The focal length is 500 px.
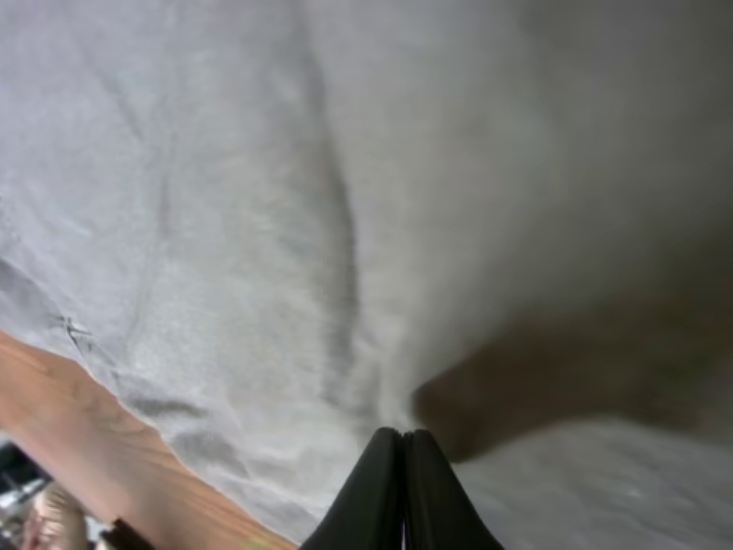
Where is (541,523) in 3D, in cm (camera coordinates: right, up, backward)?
(3.8, -5.4, -10.4)

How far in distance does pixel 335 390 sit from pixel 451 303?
42mm

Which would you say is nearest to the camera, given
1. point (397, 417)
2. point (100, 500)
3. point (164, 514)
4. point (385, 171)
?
point (385, 171)

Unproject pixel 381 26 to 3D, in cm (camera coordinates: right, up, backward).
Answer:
(0.2, 3.6, -7.2)

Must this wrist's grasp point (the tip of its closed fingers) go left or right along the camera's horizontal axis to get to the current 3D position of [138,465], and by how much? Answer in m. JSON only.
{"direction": "left", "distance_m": 0.160}

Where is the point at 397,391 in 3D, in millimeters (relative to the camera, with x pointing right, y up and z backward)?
(7, -25, -105)

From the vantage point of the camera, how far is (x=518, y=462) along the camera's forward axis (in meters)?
0.097

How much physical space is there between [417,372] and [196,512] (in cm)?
27.2

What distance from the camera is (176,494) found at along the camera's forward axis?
320 mm

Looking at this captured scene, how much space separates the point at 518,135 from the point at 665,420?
50 mm

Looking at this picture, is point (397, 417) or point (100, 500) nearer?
point (397, 417)

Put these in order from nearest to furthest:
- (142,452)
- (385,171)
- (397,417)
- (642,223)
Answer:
(642,223) < (385,171) < (397,417) < (142,452)

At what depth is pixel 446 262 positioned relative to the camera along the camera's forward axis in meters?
0.084

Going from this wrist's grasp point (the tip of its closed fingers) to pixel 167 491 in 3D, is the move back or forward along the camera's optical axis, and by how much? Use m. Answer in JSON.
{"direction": "forward", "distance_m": 0.235}

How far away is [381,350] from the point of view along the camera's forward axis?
0.103m

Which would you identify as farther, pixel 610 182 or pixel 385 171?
pixel 385 171

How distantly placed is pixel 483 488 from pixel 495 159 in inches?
2.87

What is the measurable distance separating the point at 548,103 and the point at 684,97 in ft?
0.052

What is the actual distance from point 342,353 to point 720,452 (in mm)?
71

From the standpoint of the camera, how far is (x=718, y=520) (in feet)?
0.257

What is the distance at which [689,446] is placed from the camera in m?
0.075

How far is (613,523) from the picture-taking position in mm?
93

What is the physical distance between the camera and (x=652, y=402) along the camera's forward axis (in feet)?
0.245

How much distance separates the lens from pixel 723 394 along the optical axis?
0.068m

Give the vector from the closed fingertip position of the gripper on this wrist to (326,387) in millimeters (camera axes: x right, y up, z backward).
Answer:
(-16, 8, -23)

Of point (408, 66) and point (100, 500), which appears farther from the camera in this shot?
point (100, 500)

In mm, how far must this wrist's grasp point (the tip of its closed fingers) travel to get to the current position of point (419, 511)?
32
